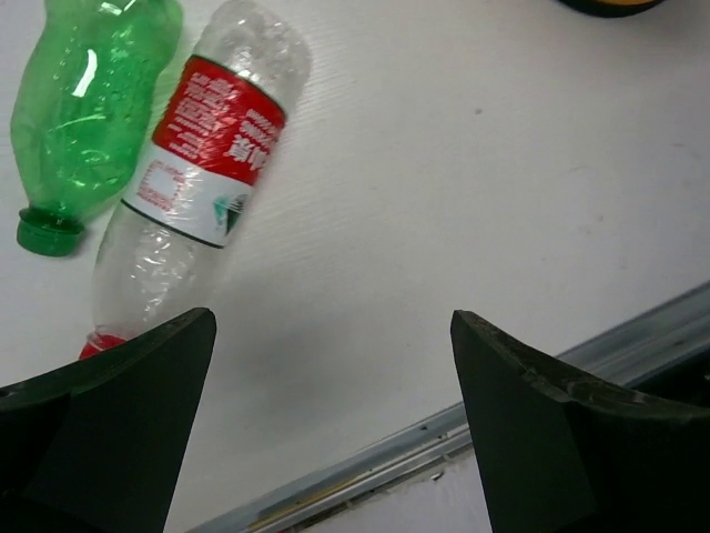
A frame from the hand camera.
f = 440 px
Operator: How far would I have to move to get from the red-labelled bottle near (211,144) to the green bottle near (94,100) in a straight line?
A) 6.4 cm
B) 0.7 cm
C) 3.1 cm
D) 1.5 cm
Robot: A
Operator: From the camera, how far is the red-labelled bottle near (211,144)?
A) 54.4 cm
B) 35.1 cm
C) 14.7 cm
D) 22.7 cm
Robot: D
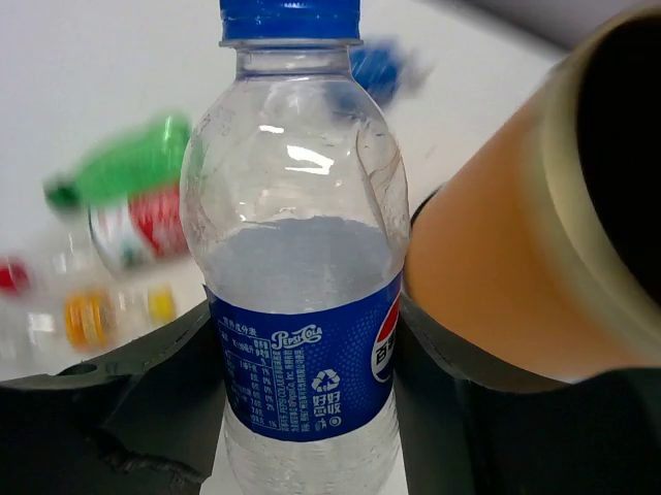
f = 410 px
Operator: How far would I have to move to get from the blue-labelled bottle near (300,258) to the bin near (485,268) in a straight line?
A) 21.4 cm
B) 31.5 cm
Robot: A
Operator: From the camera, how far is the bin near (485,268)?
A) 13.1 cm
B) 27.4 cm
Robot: B
